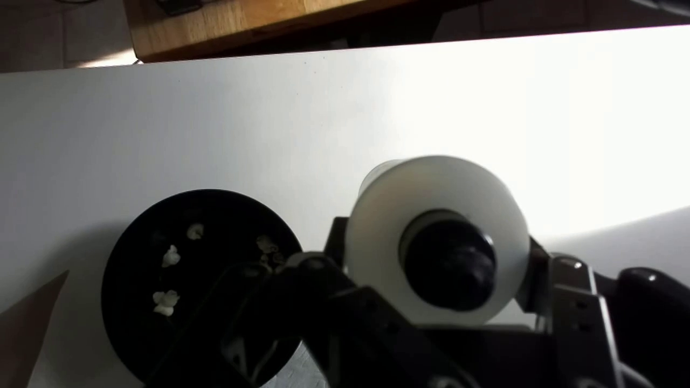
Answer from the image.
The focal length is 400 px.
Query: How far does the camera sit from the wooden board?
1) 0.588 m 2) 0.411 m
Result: 2
